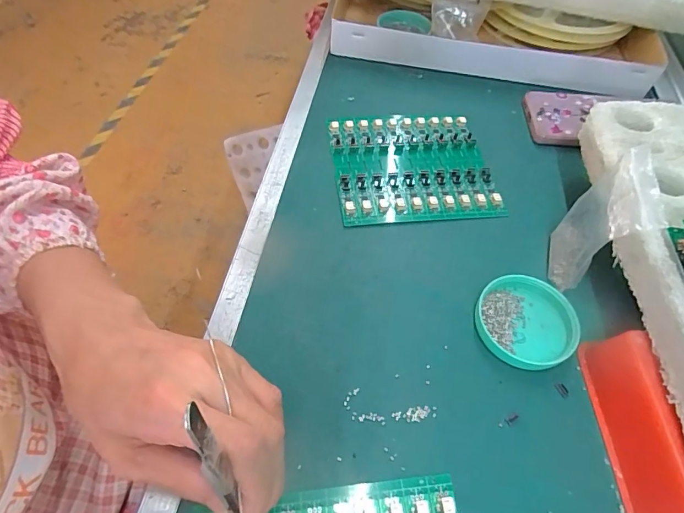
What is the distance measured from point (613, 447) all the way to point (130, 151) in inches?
64.69

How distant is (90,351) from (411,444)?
7.08 inches

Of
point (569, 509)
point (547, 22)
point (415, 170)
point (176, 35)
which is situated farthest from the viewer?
point (176, 35)

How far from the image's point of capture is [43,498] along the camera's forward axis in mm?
298

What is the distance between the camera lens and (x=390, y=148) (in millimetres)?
391

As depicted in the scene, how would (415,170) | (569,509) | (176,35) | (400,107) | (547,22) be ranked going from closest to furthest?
(569,509) < (415,170) < (400,107) < (547,22) < (176,35)

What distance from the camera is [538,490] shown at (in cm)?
23.8

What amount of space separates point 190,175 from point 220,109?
0.321m

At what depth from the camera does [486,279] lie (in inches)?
12.31

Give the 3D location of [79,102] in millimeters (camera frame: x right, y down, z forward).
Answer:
(-1073, -632, 1743)

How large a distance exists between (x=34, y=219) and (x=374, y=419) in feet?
0.806

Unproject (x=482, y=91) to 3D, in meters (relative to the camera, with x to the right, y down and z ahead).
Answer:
(0.152, -0.178, 0.461)

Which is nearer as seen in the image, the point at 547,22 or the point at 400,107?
the point at 400,107

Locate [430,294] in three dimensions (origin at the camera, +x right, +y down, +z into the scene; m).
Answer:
(0.064, 0.027, 0.307)

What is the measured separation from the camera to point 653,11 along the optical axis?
0.457 m

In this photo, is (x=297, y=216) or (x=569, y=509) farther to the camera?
(x=297, y=216)

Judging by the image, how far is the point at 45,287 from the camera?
237mm

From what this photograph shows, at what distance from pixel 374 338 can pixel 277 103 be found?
162.3 cm

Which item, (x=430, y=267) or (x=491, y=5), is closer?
(x=430, y=267)

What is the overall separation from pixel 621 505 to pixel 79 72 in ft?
7.121

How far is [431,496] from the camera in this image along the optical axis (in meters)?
0.233

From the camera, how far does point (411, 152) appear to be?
15.50 inches

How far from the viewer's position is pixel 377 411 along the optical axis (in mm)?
258
